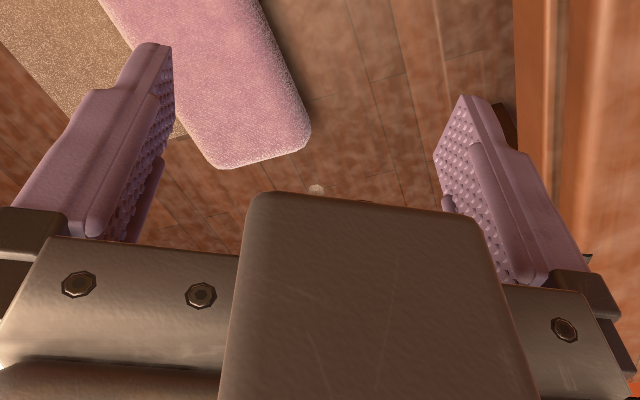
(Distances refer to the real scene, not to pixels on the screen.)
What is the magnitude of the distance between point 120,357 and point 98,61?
1291 mm

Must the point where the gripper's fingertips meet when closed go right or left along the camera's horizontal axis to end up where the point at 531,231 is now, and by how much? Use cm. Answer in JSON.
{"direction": "right", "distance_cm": 5.3}

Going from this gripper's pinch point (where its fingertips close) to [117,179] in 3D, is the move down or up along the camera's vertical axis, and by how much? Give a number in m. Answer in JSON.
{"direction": "down", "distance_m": 0.028}

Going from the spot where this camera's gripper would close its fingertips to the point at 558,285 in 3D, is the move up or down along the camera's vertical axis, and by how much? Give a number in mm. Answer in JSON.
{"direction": "down", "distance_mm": 51}

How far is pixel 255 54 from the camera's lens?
1.02 meters

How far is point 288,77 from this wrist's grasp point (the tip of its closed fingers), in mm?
999

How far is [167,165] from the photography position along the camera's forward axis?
1427 millimetres

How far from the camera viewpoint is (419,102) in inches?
49.77

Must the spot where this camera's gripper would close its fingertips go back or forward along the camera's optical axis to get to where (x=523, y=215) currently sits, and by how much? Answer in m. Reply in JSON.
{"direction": "back", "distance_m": 0.043}

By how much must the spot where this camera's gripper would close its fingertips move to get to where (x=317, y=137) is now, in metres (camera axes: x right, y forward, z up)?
(-0.006, 1.195, 0.157)

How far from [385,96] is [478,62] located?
0.841ft

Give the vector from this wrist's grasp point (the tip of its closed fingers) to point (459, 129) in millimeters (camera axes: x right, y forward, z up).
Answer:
(48, -6, -9)

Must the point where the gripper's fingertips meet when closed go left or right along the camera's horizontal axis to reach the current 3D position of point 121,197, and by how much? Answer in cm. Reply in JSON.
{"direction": "left", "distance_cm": 4.6}

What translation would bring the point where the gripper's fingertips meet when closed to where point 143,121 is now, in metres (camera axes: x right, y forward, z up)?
(-0.043, -0.043, -0.013)

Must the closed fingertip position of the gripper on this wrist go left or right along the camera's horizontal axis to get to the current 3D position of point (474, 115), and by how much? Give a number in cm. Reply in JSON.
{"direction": "right", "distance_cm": 5.1}

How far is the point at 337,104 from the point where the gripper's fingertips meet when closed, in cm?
114.0

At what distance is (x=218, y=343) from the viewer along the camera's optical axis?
0.06 m

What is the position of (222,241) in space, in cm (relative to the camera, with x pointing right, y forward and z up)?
(-37.1, 169.6, -15.8)

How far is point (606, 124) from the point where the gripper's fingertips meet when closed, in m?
0.36

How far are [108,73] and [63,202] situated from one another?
4.134ft
